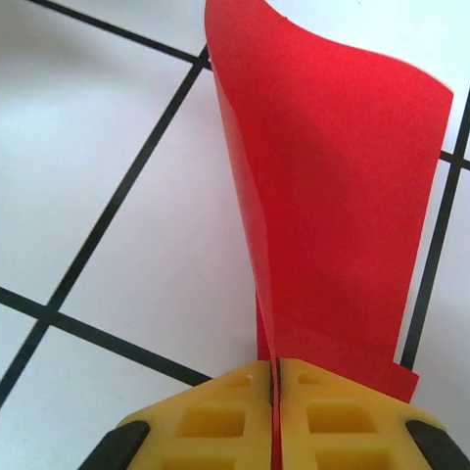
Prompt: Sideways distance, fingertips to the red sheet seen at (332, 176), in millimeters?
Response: Something like 19 millimeters right.

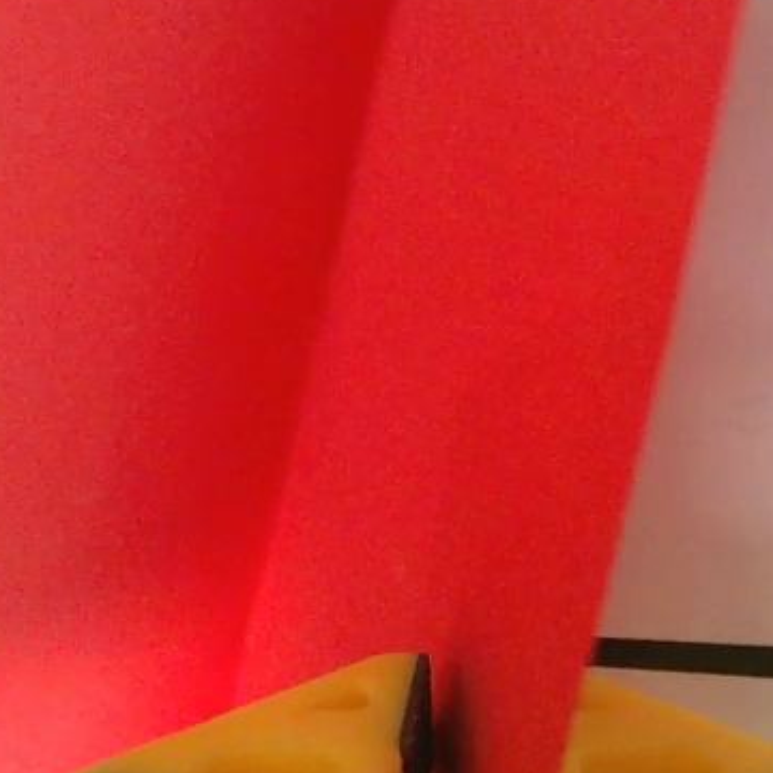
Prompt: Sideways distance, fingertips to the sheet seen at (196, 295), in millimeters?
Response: Something like 45 millimeters left.

